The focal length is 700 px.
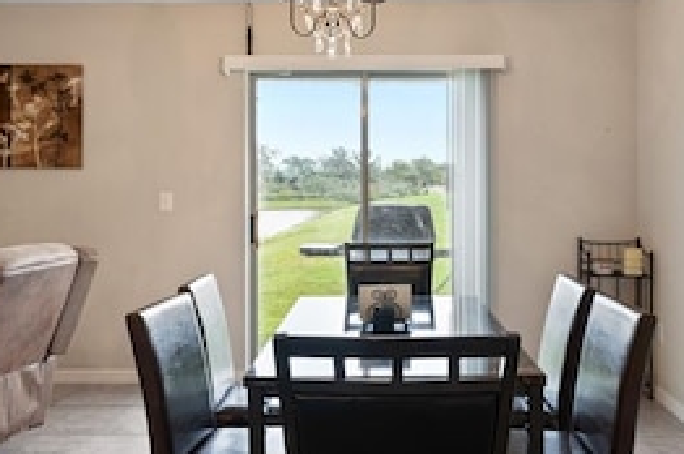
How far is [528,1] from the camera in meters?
4.19

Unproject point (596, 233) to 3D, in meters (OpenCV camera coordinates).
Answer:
(1.58, 0.03, 4.22)

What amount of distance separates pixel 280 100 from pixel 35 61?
1.54 metres

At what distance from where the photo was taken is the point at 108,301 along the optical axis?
14.6ft

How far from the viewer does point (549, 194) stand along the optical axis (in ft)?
13.9

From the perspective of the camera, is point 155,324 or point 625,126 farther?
point 625,126

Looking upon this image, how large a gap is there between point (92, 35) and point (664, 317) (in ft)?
12.5

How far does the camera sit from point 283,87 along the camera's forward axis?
173 inches

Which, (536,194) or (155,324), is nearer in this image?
(155,324)

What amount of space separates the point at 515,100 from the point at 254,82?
64.6 inches

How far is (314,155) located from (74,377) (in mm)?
2022

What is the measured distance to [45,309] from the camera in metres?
3.10

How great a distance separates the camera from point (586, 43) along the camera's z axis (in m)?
4.18

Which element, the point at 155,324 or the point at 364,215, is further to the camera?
the point at 364,215

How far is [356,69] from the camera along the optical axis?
14.0 ft

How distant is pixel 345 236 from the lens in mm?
4452

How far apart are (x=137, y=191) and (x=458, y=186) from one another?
201 cm

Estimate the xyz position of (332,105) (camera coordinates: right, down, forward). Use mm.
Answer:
(-44, -782, 4391)

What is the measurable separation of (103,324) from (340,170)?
1757 mm

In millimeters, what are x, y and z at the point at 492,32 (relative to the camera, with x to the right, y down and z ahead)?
(945, -1220, 4224)

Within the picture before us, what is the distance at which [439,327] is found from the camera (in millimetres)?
2326
